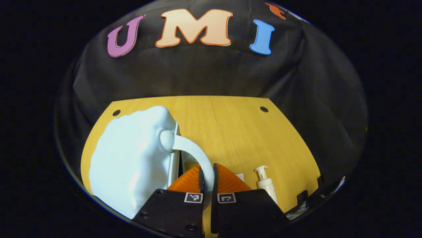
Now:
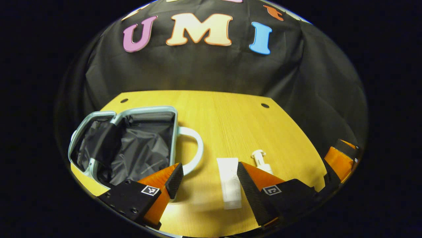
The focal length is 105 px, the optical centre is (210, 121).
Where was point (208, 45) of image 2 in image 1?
[205, 45]
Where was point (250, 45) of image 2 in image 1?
[250, 45]
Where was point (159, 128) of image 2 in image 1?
hidden
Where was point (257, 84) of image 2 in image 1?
[257, 86]
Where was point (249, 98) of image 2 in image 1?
[248, 101]
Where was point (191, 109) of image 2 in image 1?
[190, 119]
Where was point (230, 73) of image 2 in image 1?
[228, 76]
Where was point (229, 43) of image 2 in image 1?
[228, 42]
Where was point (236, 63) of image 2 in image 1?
[234, 65]
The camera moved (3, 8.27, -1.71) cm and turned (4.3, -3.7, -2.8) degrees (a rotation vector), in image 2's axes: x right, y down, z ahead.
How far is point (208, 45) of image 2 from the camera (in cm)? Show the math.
Match in image 1: (205, 45)
Lens distortion: too large to triangulate
Depth by eye ≈ 42.1 cm
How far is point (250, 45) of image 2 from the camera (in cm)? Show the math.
Match in image 1: (250, 45)
Lens distortion: too large to triangulate
Depth by eye ≈ 43.0 cm
